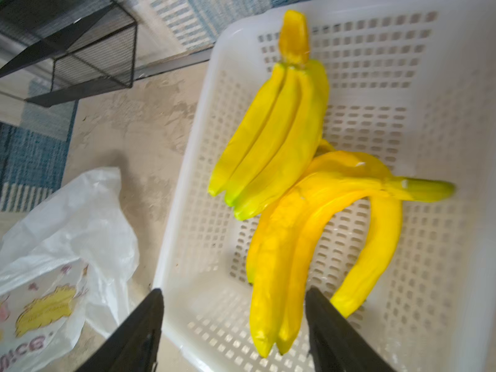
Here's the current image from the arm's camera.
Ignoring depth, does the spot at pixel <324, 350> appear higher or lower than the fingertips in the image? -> The spot at pixel <324, 350> is lower in the image.
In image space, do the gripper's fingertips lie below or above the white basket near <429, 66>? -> In the image, the gripper's fingertips are below the white basket near <429, 66>.
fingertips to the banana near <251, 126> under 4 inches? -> No
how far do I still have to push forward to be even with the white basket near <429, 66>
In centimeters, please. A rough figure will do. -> 18 centimeters from the fingertips.
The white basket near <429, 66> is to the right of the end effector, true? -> Yes
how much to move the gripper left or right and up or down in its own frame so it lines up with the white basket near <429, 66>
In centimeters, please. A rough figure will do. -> Move 20 centimeters right and 9 centimeters up.
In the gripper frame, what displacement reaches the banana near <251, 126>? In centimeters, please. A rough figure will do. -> Move the gripper 2 centimeters right, 3 centimeters up and 21 centimeters forward.
